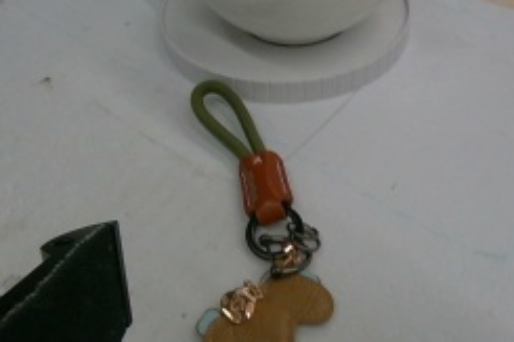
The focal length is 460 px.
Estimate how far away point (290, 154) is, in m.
0.246
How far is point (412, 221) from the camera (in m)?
0.219
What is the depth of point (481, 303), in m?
0.194
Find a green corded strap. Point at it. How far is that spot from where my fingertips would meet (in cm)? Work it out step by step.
Where the fingertips would meet: at (329, 246), depth ≈ 11.2 cm
Green corded strap: at (208, 89), depth ≈ 26.3 cm
Ahead = object depth − fingertip depth = 26.3 − 11.2 = 15.1 cm
Right of the fingertips ≈ -5.8 cm
Down from the fingertips ≈ -8.2 cm
Total distance = √(ahead² + right² + down²) = √(15.1² + (-5.8)² + (-8.2)²) = 18.1 cm
